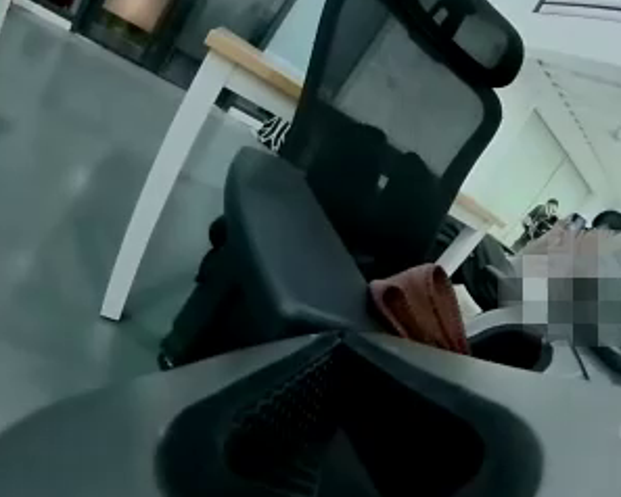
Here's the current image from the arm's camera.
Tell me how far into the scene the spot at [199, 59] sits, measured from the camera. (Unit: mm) 2501 millimeters
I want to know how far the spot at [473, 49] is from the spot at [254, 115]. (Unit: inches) 109.5 inches
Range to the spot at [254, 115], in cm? 296.1 centimeters
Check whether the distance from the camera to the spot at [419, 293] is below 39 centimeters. Yep
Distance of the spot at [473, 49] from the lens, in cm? 50.0 centimeters
